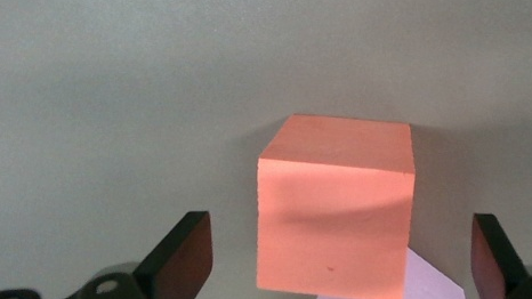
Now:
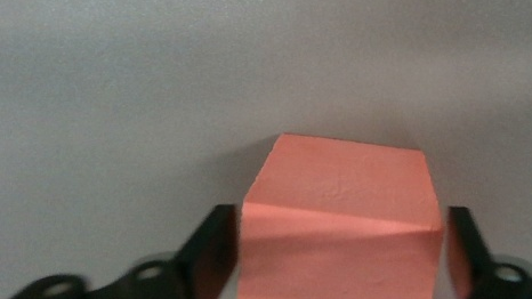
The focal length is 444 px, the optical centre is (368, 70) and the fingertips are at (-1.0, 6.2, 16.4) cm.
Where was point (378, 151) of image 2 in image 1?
[370, 124]
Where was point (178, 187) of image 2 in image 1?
[211, 163]
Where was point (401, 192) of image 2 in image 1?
[384, 152]
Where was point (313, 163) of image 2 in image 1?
[315, 134]
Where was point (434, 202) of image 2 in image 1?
[410, 159]
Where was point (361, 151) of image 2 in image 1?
[355, 124]
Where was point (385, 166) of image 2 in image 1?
[374, 134]
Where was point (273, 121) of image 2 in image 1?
[284, 104]
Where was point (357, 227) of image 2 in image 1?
[345, 177]
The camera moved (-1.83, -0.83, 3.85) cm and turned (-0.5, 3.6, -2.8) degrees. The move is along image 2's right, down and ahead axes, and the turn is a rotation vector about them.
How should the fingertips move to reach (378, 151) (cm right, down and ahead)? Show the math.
Same point in image 1: (370, 124)
Lens distortion: small
With the camera's turn undone = (370, 124) rotated by (0.5, -3.6, 2.8) degrees = (340, 120)
Shift in x = 340 - 378 = -38 px
Pixels from centre = 340 - 368 = -28 px
Depth = (focal length * move right - pixels from centre * move ahead) / shift = (444 * (-1.83) - (-28) * 3.85) / (-38) = (-812.52 - (-107.8)) / (-38) = -704.72 / (-38) = 18.5 cm
Right of the camera = (x - centre x) * depth / focal length = (378 - 368) * 18.5 / 444 = 0.4 cm
Down from the camera = (y - centre y) * depth / focal length = (151 - 70) * 18.5 / 444 = 3.4 cm
From the fingertips = (right, down, depth) - fingertips = (0.4, 3.4, 18.5) - (-1.0, 6.2, 16.4) = (1.4, -2.8, 2.1) cm
Between the fingers? no
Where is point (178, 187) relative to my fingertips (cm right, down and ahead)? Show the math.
Same point in image 1: (211, 163)
Lens distortion: small
With the camera's turn undone = (211, 163) rotated by (0.5, -3.6, 2.8) degrees = (175, 153)
Shift in y = 153 - 187 = -34 px
Pixels from centre = 153 - 70 = 83 px
Depth = (focal length * move down - pixels from centre * move ahead) / shift = (444 * (-0.83) - 83 * 3.85) / (-34) = (-368.52 - 319.55) / (-34) = -688.07 / (-34) = 20.2 cm
Right of the camera = (x - centre x) * depth / focal length = (178 - 368) * 20.2 / 444 = -8.6 cm
Down from the camera = (y - centre y) * depth / focal length = (187 - 70) * 20.2 / 444 = 5.3 cm
From the fingertips = (right, down, depth) - fingertips = (-8.6, 5.3, 20.2) - (-1.0, 6.2, 16.4) = (-7.6, -0.9, 3.8) cm
Between the fingers? no
